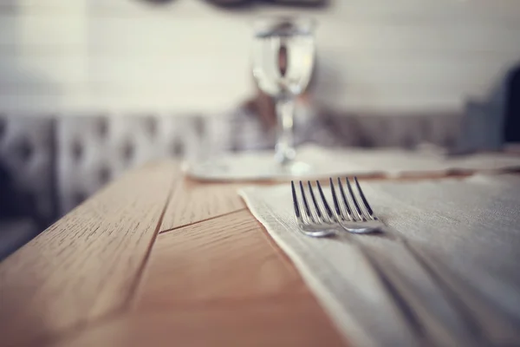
Given the point at column 278, row 42 and the point at column 477, row 296, return the one closer to the camera.
The point at column 477, row 296.
need distance the point at column 278, row 42 to the wine glass at column 283, row 75
Roughly 35 mm.
Give me the range from the camera to the wine glass at column 283, row 75.
Roughly 680 mm.
